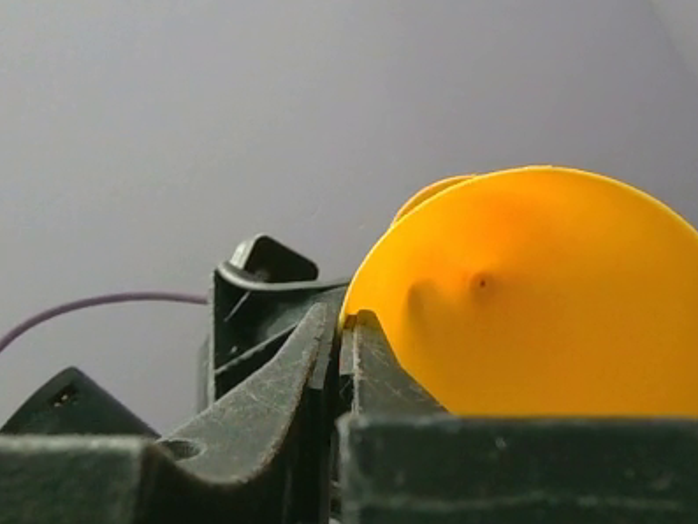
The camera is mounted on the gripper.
**Need depth of the spot at pixel (565, 203) from the camera. Answer in inches. Leave out the unit.**
6.6

**How much greater is the camera distance to the spot at pixel (62, 422) than to the spot at pixel (298, 305)? Answer in inches. Leave out the unit.**
2.2

**distance camera the spot at pixel (676, 51)
Answer in inches. Leave out the unit.**
31.0

